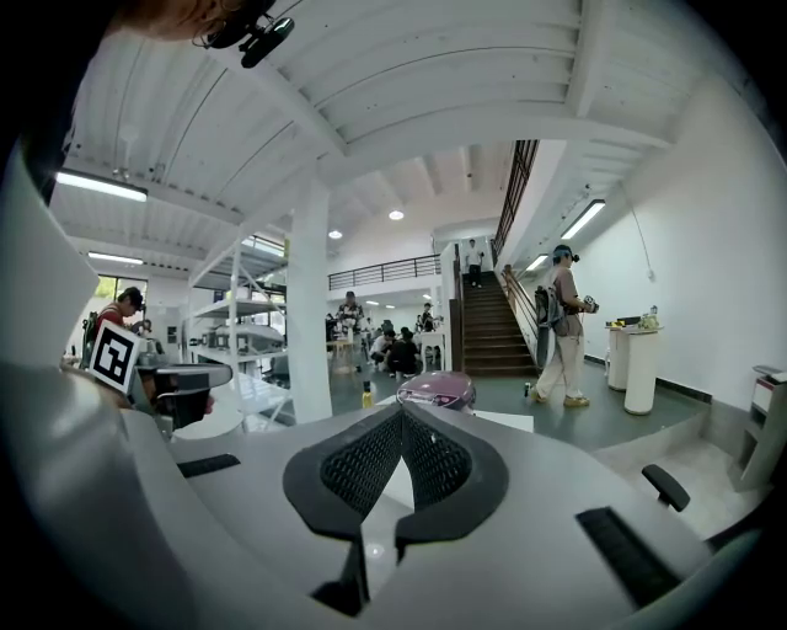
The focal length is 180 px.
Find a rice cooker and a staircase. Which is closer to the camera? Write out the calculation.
Rice cooker: pixel (435, 391), depth ≈ 57.8 cm
Staircase: pixel (493, 325), depth ≈ 377.8 cm
Depths: 57.8 < 377.8
Closer: rice cooker
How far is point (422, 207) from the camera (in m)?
7.301
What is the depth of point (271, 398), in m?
1.333
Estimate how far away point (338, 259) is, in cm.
854.4
